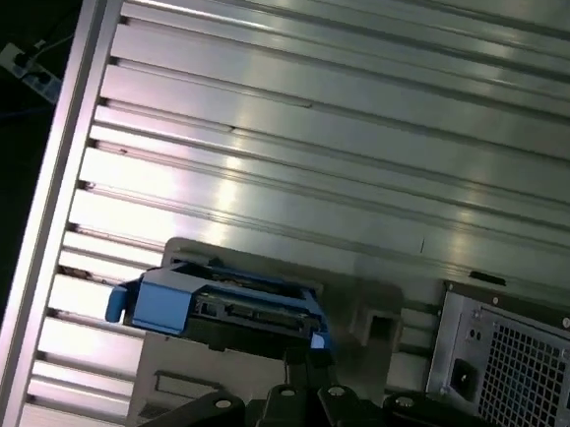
Given the point at x=320, y=323 and the point at x=418, y=378, return the one closer to the camera.
point at x=320, y=323
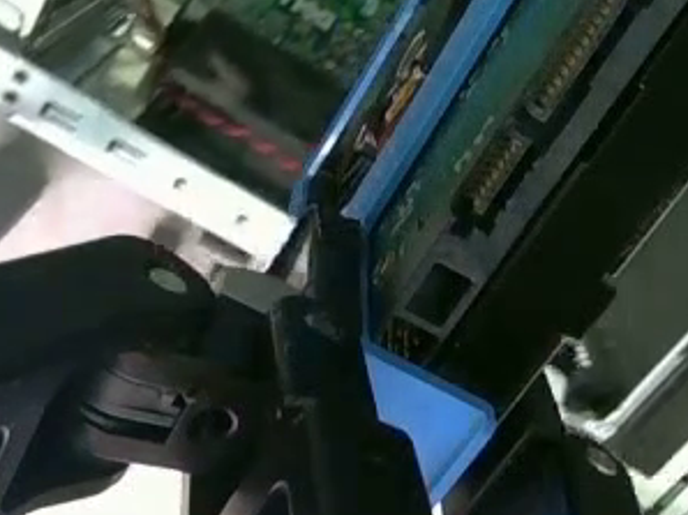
Given the point at x=262, y=72 and the point at x=208, y=467, return the one closer to the camera.
point at x=208, y=467
